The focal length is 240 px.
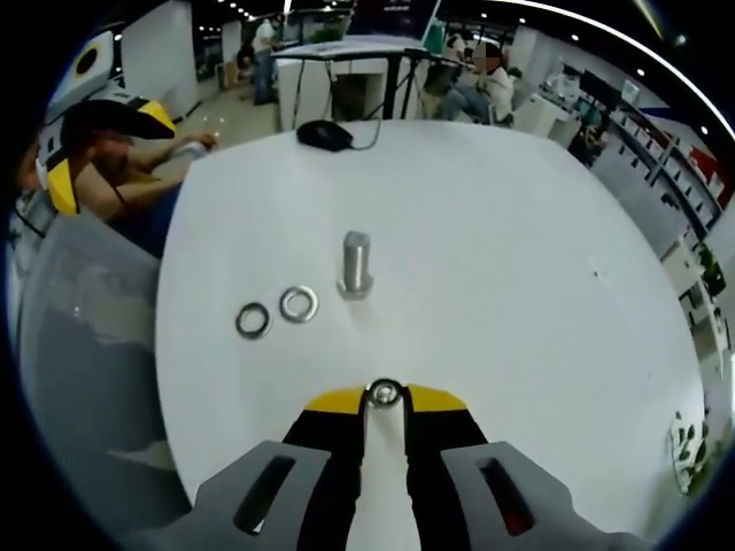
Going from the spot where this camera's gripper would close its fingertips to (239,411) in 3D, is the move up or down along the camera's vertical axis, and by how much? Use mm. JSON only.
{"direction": "down", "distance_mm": 45}

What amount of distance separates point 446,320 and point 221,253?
0.818 ft

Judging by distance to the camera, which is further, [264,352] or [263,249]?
[263,249]

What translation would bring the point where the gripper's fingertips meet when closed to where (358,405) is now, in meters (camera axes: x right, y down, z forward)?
(-0.011, -0.014, -0.041)

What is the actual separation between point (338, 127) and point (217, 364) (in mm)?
393

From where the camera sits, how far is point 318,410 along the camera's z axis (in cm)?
7.9

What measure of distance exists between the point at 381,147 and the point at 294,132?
18.4 centimetres

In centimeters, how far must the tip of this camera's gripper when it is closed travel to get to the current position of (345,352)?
7.4

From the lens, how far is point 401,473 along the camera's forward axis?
143 mm

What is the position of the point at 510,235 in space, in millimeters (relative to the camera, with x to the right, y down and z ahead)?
(182, -60, 292)

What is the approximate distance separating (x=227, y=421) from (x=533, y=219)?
0.463 m

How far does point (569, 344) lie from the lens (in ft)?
0.695

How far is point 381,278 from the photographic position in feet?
0.771

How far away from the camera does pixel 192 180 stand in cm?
30.7

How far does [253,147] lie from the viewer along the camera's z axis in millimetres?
364

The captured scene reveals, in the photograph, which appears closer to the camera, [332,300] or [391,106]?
[332,300]

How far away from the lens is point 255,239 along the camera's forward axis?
24.8 centimetres

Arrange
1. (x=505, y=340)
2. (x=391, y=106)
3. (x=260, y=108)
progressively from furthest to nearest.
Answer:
(x=260, y=108) > (x=391, y=106) > (x=505, y=340)

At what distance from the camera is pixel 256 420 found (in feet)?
0.502

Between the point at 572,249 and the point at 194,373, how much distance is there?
0.522m

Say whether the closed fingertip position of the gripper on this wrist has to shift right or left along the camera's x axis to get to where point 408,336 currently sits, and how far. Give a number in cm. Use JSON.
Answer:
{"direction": "right", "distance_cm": 2.3}

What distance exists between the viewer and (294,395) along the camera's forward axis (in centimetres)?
16.9

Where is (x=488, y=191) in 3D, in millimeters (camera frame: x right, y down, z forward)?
(180, -143, 343)

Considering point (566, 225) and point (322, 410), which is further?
point (566, 225)

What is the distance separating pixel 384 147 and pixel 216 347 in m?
0.388

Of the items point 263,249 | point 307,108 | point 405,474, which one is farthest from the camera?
point 307,108

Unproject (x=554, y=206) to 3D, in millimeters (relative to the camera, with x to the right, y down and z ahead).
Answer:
(341, -143, 362)
